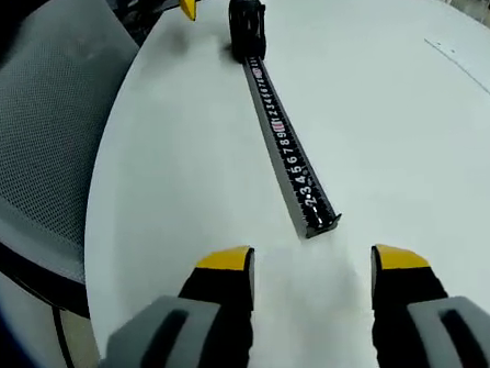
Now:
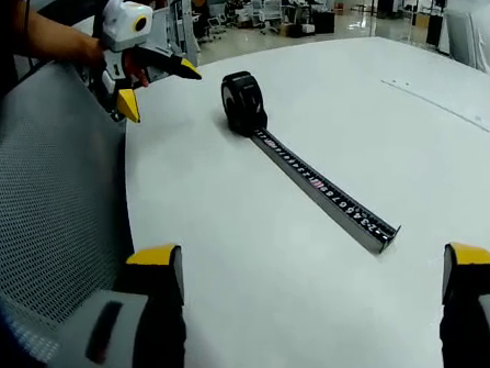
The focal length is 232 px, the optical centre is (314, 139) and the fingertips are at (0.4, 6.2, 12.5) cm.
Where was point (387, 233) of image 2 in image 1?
[324, 216]
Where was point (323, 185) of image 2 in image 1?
[284, 130]
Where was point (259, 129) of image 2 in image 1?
[254, 56]
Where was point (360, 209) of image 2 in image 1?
[308, 172]
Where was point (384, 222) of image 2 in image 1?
[327, 200]
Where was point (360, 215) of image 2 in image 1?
[304, 180]
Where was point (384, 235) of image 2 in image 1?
[320, 216]
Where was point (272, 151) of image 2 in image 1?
[254, 81]
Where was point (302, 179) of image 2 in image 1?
[265, 118]
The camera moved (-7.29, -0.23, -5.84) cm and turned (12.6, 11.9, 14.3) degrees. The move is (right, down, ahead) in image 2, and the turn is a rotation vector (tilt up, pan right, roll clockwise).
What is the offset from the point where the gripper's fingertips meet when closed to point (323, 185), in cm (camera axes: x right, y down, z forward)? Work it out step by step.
Same point in image 1: (284, 130)
Lens distortion: small
Without the rotation = (284, 130) rotated by (-12.6, -11.9, -14.3) degrees = (237, 197)
Disparity in x = 237 - 323 = -86 px
Pixels from centre = 237 - 314 = -77 px
Depth = (focal length * move right - pixels from centre * move ahead) / disparity = (232 * (-7.29) - (-77) * (-5.84)) / (-86) = (-1691.28 - 449.68) / (-86) = -2140.96 / (-86) = 24.9 cm
Right of the camera = (x - centre x) * depth / focal length = (323 - 314) * 24.9 / 232 = 1.0 cm
Down from the camera = (y - centre y) * depth / focal length = (185 - 139) * 24.9 / 232 = 4.9 cm
Offset = (right, down, depth) - fingertips = (1.0, 4.9, 24.9) - (0.4, 6.2, 12.5) = (0.6, -1.3, 12.4) cm
Between the fingers? no
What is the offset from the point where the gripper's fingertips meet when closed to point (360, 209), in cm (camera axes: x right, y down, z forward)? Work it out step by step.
Same point in image 1: (308, 172)
Lens distortion: small
Without the rotation = (308, 172) rotated by (-12.6, -11.9, -14.3) degrees = (273, 235)
Disparity in x = 273 - 360 = -87 px
Pixels from centre = 273 - 314 = -41 px
Depth = (focal length * move right - pixels from centre * move ahead) / disparity = (232 * (-7.29) - (-41) * (-5.84)) / (-87) = (-1691.28 - 239.44) / (-87) = -1930.72 / (-87) = 22.2 cm
Right of the camera: about 4.6 cm
Down from the camera: about 7.0 cm
Offset = (right, down, depth) - fingertips = (4.6, 7.0, 22.2) - (0.4, 6.2, 12.5) = (4.2, 0.8, 9.7) cm
Between the fingers? no
